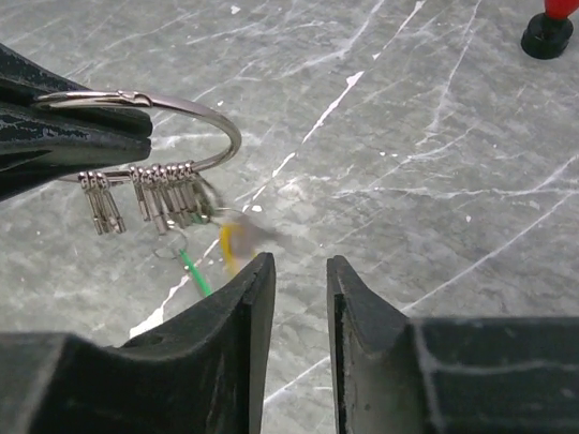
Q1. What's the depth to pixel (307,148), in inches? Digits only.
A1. 15.3

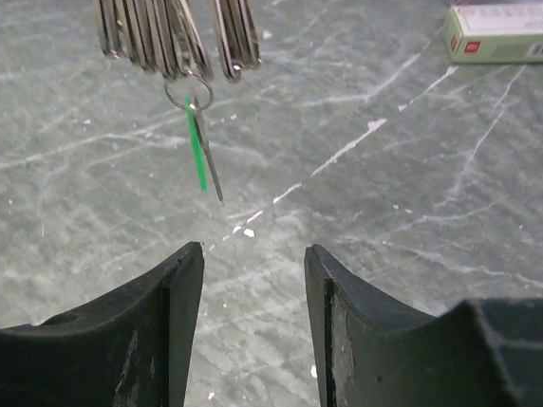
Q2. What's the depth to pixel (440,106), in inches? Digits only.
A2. 14.4

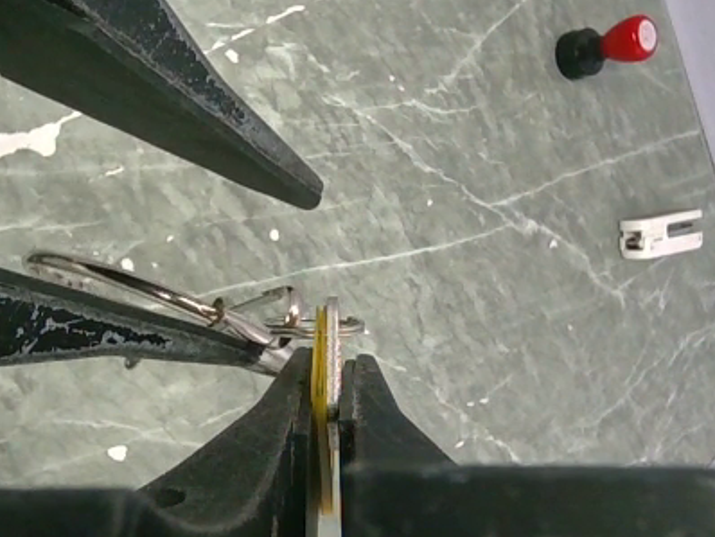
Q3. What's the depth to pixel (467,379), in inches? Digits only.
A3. 21.7

